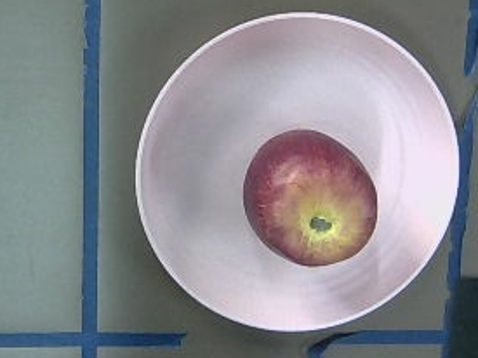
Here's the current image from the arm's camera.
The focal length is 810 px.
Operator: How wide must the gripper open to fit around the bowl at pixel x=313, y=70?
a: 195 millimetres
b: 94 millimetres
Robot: a: 195 millimetres
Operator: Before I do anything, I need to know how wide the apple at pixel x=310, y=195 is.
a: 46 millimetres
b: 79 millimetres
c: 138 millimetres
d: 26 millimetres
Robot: b: 79 millimetres
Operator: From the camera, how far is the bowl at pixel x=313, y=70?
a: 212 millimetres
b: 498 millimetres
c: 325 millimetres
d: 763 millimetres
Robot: b: 498 millimetres
